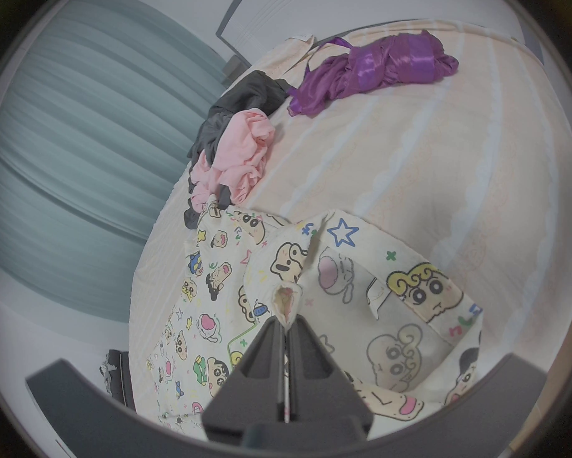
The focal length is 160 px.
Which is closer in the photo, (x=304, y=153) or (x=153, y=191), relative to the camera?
(x=304, y=153)

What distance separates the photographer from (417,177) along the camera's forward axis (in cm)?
11.6

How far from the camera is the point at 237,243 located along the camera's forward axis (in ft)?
0.673

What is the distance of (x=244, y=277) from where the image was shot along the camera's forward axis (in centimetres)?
17.5

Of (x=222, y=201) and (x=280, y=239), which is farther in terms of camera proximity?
(x=222, y=201)

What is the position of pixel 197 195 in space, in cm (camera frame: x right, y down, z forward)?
(-19.9, -7.7, 33.2)

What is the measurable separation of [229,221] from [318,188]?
0.129m

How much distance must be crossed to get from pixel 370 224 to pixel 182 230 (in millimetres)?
504

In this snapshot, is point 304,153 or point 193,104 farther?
point 193,104

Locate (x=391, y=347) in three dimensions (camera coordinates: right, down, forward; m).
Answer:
(0.071, 0.078, 0.081)

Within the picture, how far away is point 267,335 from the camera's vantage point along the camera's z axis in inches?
2.75

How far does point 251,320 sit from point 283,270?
0.073 metres

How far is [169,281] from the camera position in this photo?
369 mm

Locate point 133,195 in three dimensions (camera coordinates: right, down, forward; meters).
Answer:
(-1.311, -0.293, 1.041)

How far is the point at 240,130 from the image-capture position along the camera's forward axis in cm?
23.7

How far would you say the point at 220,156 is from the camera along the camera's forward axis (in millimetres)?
255

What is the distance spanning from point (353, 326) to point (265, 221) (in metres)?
0.136

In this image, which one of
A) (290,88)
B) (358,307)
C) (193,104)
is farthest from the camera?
(193,104)

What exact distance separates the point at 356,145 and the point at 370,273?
0.473 ft

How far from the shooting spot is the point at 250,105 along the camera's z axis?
32.3cm

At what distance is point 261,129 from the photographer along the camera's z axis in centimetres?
24.5

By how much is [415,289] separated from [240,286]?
0.171 metres

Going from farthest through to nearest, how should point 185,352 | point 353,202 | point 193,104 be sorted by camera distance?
point 193,104, point 185,352, point 353,202
